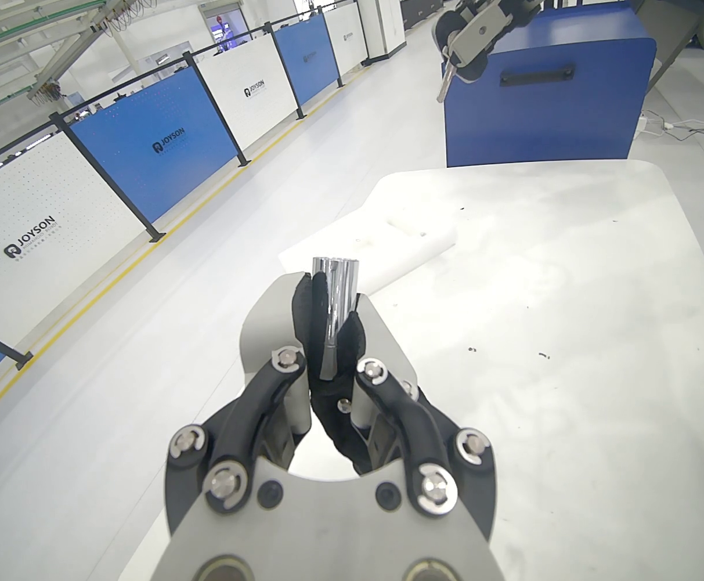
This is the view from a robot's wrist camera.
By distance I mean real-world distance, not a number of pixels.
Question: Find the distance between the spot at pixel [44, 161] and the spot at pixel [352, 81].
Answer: 4.56 m

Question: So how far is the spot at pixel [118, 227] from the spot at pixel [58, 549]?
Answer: 2.37 m

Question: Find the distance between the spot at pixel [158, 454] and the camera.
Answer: 1.03 m

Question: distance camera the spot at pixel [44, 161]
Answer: 1.76 m

